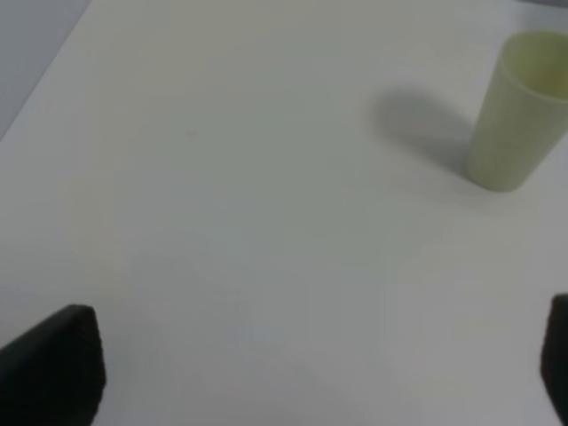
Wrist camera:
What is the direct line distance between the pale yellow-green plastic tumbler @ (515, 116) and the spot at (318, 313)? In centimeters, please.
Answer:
19.6 cm
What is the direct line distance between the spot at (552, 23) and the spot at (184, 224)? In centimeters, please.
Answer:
49.7 cm
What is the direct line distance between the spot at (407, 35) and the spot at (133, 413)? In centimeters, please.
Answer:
47.9 cm
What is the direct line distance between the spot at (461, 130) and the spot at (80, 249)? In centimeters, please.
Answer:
34.9 cm
